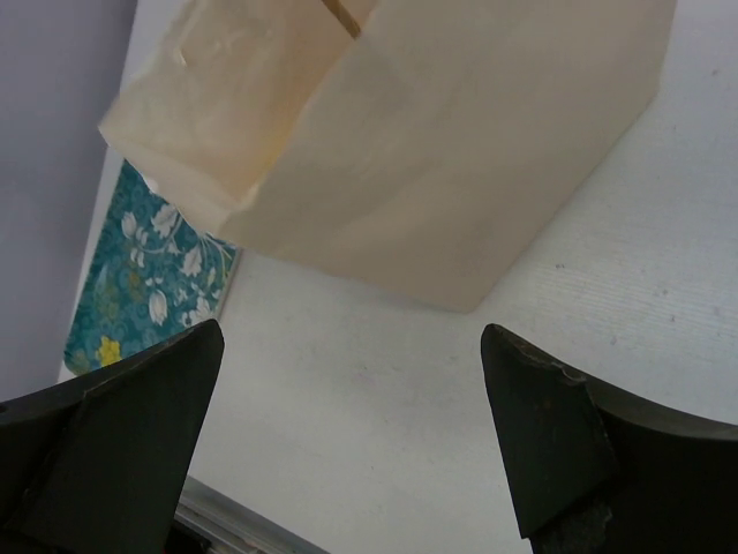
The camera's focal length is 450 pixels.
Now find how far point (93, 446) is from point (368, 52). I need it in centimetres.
13.9 cm

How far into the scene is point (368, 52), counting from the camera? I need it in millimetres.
153 mm

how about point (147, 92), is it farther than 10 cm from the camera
Yes

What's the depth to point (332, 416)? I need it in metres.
0.488 m

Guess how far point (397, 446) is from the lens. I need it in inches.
17.8 in

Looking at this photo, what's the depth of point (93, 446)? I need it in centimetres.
8.2 cm

